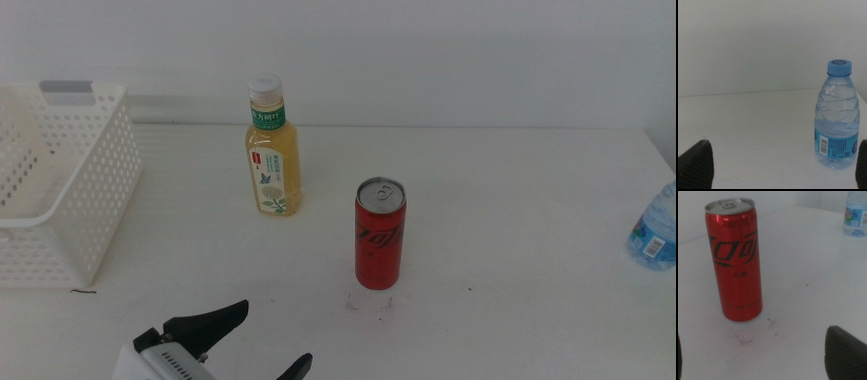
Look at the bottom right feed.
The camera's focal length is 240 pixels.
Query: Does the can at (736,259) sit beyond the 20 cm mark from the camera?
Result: yes
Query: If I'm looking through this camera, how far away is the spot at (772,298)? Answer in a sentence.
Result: It's roughly 36.1 cm from the lens.
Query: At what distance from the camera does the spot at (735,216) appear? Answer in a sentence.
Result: I'd say 22.6 cm.
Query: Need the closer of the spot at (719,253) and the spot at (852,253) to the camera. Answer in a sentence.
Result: It looks like the spot at (719,253) is nearer.
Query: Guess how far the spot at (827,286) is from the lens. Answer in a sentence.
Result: It's 38.6 cm away.
